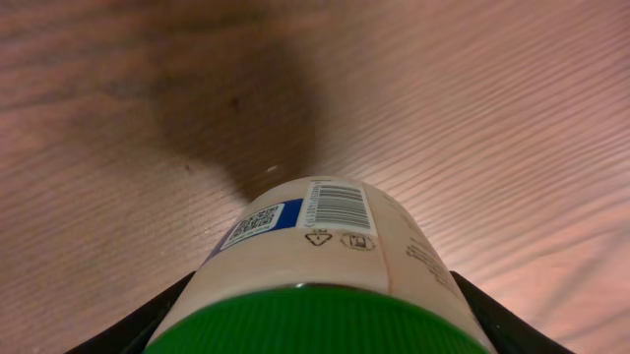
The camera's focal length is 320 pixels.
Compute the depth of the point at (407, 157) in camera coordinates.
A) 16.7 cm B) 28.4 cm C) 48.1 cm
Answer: A
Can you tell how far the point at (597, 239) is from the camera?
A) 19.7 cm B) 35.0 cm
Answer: A
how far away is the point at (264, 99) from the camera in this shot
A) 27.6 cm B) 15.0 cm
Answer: B
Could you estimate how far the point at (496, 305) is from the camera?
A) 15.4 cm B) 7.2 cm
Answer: B
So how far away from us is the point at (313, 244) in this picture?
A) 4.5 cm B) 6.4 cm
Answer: B
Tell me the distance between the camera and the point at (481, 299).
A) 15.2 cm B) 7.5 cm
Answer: B
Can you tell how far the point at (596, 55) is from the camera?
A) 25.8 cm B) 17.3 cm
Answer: B
